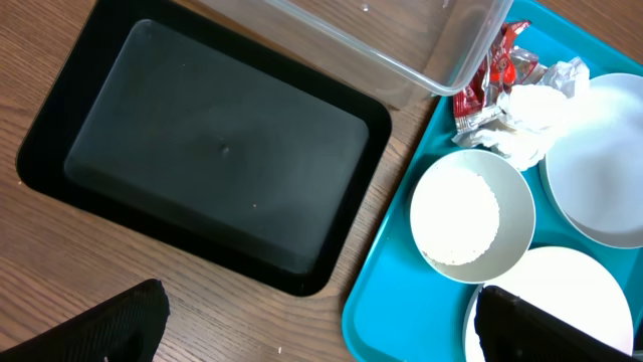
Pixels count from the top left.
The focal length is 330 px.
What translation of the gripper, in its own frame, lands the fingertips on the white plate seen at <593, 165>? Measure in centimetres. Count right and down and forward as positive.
[29.9, 6.8, 25.9]
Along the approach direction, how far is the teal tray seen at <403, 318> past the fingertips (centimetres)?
16.4
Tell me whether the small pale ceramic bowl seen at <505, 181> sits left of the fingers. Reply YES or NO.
NO.
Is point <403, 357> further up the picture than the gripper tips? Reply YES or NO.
NO.
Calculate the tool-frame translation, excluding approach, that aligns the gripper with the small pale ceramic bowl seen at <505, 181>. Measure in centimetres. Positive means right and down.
[17.7, 6.5]
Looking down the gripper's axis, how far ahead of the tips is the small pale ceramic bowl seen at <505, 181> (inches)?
8.3
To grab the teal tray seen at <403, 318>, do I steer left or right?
right
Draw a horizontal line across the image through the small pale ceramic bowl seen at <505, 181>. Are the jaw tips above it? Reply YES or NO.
NO.
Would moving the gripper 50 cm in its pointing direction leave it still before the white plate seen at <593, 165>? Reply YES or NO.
NO.
